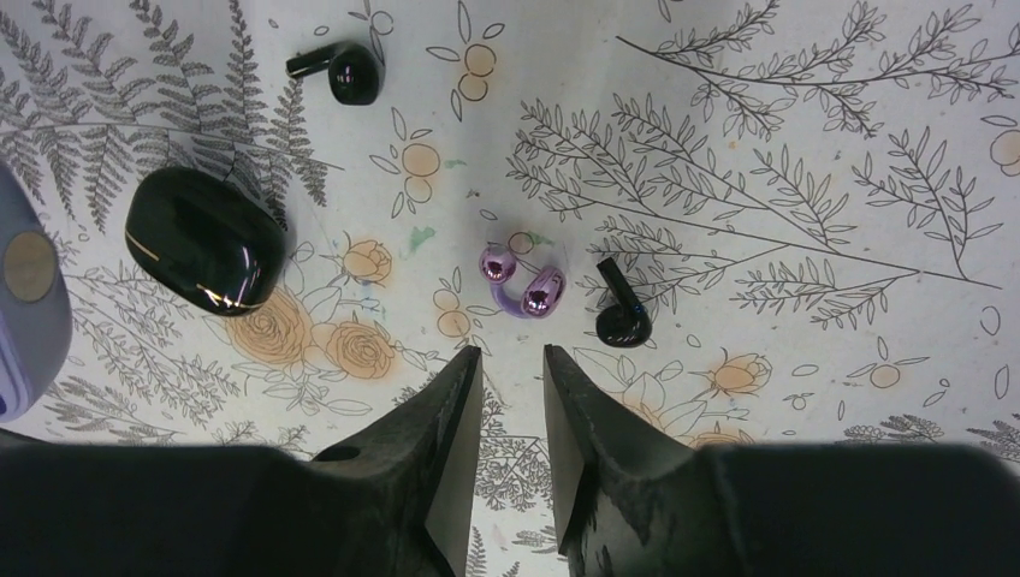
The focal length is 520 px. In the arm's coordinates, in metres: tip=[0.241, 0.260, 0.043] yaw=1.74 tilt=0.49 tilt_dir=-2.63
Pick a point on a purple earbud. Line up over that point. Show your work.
Purple earbud: pixel (537, 303)
Going straight down, the gripper lands at: (528, 313)
Offset right in the picture ≈ 0.003 m
Offset up in the picture ≈ 0.004 m
Picture right, in the arm's axes = (cos(yaw), sin(yaw)) = (cos(1.74), sin(1.74)) = (-0.168, 0.986)
Picture up, in the arm's axes = (-sin(yaw), cos(yaw)) = (-0.986, -0.168)
Move = offset right × picture right + offset up × picture up = 0.003 × (-0.168, 0.986) + 0.004 × (-0.986, -0.168) = (-0.004, 0.002) m
Target = tip + move = (0.241, 0.260) + (-0.004, 0.002) = (0.237, 0.262) m
Distance to move = √((-0.004)² + 0.002²) = 0.004 m
Lined up before the move (within 0.02 m)? 0.004 < 0.02, so yes
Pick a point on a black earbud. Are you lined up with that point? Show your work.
Black earbud: pixel (624, 321)
Going straight down, the gripper lands at: (528, 313)
Offset right in the picture ≈ 0.031 m
Offset up in the picture ≈ 0.000 m
Picture right, in the arm's axes = (cos(yaw), sin(yaw)) = (cos(1.74), sin(1.74)) = (-0.168, 0.986)
Picture up, in the arm's axes = (-sin(yaw), cos(yaw)) = (-0.986, -0.168)
Move = offset right × picture right + offset up × picture up = 0.031 × (-0.168, 0.986) + 0.000 × (-0.986, -0.168) = (-0.005, 0.031) m
Target = tip + move = (0.241, 0.260) + (-0.005, 0.031) = (0.236, 0.291) m
Distance to move = √((-0.005)² + 0.031²) = 0.031 m
Lined up (within 0.02 m)? 0.031 ≥ 0.02, so no
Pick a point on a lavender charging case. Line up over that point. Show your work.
Lavender charging case: pixel (33, 291)
Going straight down, the gripper lands at: (528, 313)
Offset right in the picture ≈ -0.089 m
Offset up in the picture ≈ 0.036 m
Picture right, in the arm's axes = (cos(yaw), sin(yaw)) = (cos(1.74), sin(1.74)) = (-0.168, 0.986)
Picture up, in the arm's axes = (-sin(yaw), cos(yaw)) = (-0.986, -0.168)
Move = offset right × picture right + offset up × picture up = -0.089 × (-0.168, 0.986) + 0.036 × (-0.986, -0.168) = (-0.021, -0.094) m
Target = tip + move = (0.241, 0.260) + (-0.021, -0.094) = (0.220, 0.166) m
Distance to move = √((-0.021)² + (-0.094)²) = 0.096 m
Lined up before the move (within 0.02 m)? 0.096 ≥ 0.02, so no
